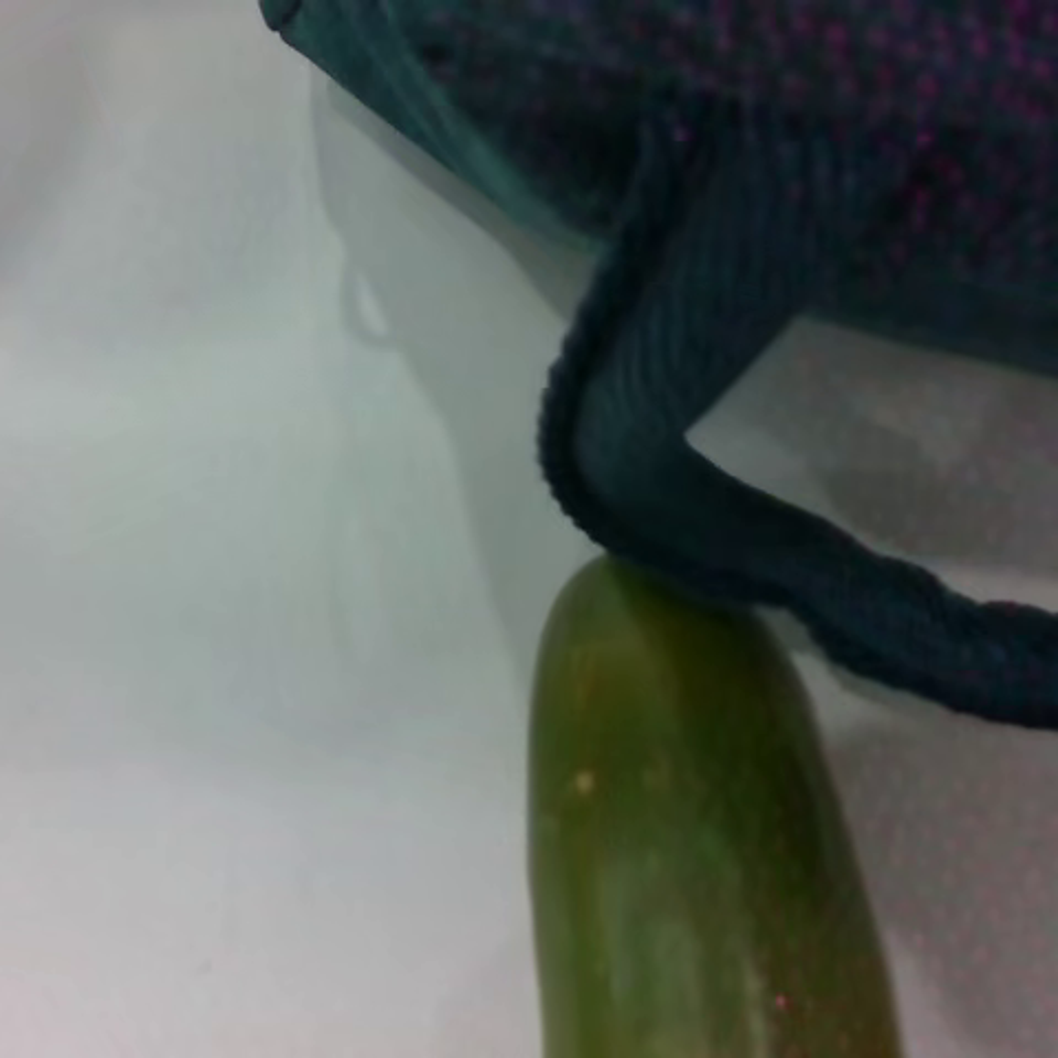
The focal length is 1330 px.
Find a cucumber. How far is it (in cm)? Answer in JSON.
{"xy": [697, 860], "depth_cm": 17.0}
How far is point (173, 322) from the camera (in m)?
0.246
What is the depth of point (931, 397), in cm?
22.8
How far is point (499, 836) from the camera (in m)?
0.215
